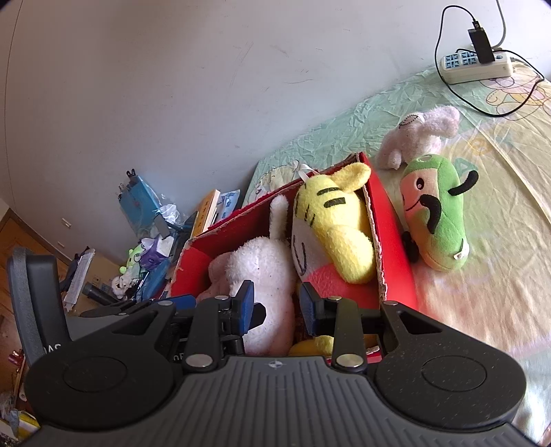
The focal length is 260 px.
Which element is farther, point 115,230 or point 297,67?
point 115,230

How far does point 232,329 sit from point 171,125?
0.77 m

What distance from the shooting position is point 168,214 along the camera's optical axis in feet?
2.96

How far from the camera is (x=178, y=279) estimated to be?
0.35 meters

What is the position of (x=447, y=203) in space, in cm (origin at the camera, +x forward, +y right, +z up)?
(20.9, 16.4, 2.0)

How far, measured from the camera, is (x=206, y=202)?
0.74 m

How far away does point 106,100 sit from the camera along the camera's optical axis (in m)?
0.65

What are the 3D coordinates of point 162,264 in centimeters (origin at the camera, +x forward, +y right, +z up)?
(78.0, -37.8, -13.5)

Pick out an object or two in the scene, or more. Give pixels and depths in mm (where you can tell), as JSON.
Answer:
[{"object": "green plush", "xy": [437, 213], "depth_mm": 195}, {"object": "pale pink plush", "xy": [419, 134], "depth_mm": 282}, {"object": "power strip", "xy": [475, 67]}]

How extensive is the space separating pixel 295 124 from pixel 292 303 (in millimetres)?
548

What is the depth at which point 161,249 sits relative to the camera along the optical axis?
0.85m

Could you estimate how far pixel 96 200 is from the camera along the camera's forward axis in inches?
41.91

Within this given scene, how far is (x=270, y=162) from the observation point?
2.288ft

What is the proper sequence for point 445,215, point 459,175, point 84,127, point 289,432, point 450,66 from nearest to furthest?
point 289,432
point 445,215
point 459,175
point 450,66
point 84,127

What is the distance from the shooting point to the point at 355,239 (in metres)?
0.16

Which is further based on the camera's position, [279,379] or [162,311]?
[162,311]

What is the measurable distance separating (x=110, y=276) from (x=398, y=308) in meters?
1.39

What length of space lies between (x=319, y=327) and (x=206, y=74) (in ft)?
2.23
